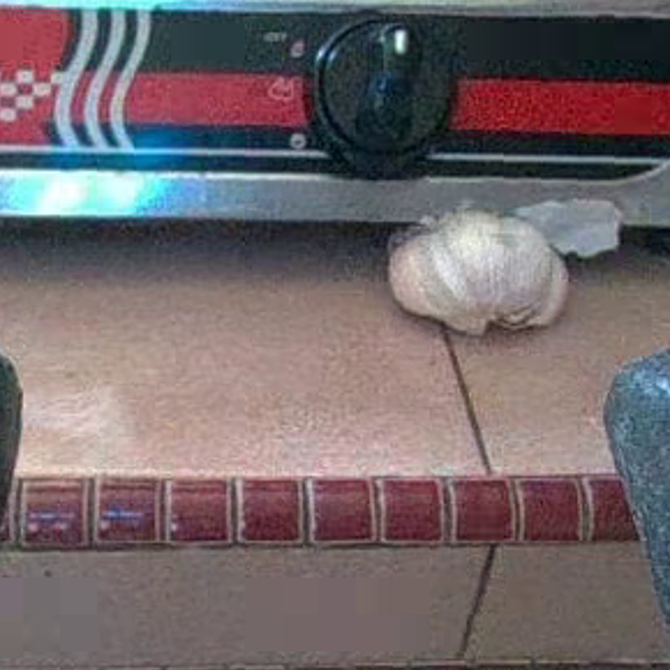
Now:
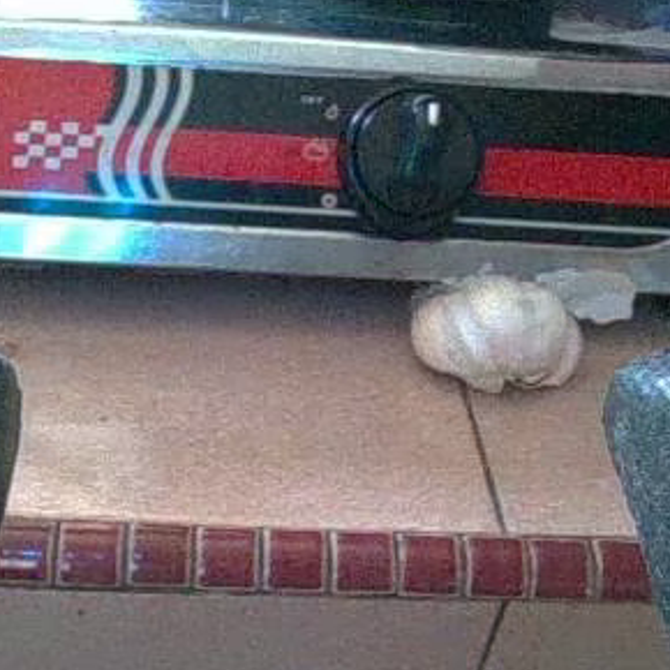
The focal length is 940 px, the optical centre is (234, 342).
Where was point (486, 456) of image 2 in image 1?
[470, 399]
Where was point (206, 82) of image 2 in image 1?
[165, 23]
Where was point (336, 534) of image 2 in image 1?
[312, 483]
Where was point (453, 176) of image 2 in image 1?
[426, 111]
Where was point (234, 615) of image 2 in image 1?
[210, 572]
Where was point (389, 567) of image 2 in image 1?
[369, 514]
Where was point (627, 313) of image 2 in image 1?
[612, 244]
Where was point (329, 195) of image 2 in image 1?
[297, 136]
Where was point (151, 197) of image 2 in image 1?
[112, 146]
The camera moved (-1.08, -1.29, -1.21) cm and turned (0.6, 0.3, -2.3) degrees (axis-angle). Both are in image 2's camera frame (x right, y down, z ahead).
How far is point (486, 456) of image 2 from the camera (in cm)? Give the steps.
In image 1: (470, 399)
Lens distortion: small
With the camera's turn undone = (470, 399) rotated by (-0.6, -0.3, 2.3) degrees = (462, 418)
Parallax in y = 418 - 456 = -38 px
Pixels from centre = 418 - 342 = 76 px
Depth = (focal length · move down - pixels from centre · move ahead) / parallax = (940 · (-1.29) - 76 · (-1.21)) / (-38) = (-1212.6 - (-91.96)) / (-38) = -1120.64 / (-38) = 29.5 cm
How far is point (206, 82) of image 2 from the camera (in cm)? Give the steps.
In image 1: (165, 23)
Lens distortion: small
With the camera's turn undone = (165, 23) rotated by (-0.6, -0.3, 2.3) degrees = (173, 31)
Parallax in y = 31 - 82 = -51 px
Pixels from centre = 31 - 342 = -311 px
Depth = (focal length · move down - pixels from centre · move ahead) / parallax = (940 · (-1.29) - (-311) · (-1.21)) / (-51) = (-1212.6 - 376.31) / (-51) = -1588.91 / (-51) = 31.2 cm
